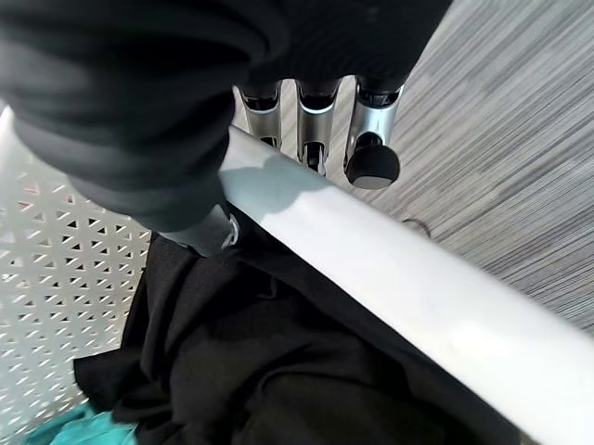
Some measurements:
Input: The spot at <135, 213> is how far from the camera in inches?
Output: 2.6 inches
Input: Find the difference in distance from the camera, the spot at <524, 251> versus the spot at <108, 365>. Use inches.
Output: 14.1 inches
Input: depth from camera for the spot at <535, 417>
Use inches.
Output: 2.6 inches
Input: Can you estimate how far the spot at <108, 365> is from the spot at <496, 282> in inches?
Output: 8.7 inches
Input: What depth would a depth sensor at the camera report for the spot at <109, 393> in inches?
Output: 7.9 inches
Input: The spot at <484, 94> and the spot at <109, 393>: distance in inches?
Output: 32.9 inches
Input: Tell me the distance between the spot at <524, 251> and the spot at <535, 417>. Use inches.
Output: 24.9 inches
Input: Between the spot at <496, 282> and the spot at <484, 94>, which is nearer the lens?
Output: The spot at <496, 282>
